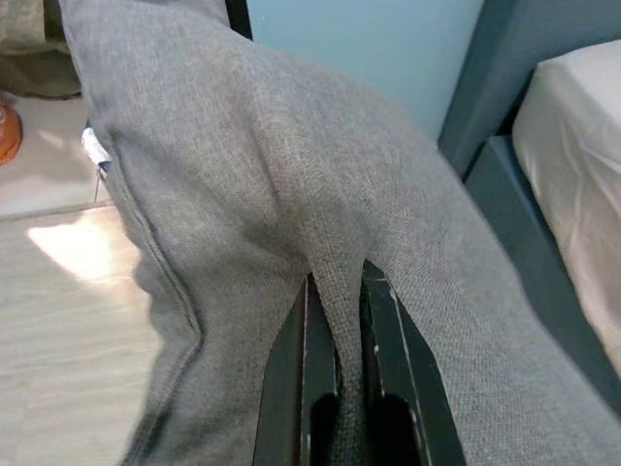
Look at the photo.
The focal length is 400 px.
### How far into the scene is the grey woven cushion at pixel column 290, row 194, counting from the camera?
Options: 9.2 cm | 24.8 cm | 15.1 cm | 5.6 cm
9.2 cm

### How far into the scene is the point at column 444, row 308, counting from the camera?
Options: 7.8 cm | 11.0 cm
11.0 cm

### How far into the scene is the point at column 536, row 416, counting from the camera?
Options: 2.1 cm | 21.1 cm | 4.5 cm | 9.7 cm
9.7 cm

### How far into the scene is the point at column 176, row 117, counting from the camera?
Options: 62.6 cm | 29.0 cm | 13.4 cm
13.4 cm

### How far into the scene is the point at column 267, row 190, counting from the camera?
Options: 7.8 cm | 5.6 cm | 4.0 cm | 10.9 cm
10.9 cm

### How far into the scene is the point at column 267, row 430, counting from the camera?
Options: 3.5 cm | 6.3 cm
6.3 cm

